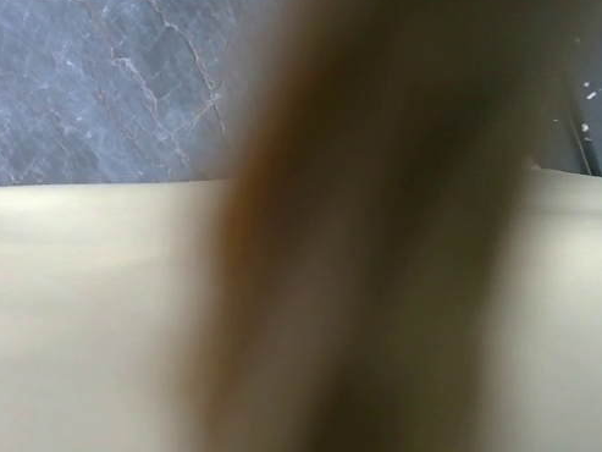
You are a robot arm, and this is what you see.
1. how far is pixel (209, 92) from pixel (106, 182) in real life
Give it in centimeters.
10.0 centimeters
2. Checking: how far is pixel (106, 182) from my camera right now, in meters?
0.320 meters
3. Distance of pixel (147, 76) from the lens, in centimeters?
28.9 centimeters
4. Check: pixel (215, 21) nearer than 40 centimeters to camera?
Yes
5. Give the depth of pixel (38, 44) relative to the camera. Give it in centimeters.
30.3 centimeters
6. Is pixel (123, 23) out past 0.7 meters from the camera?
No
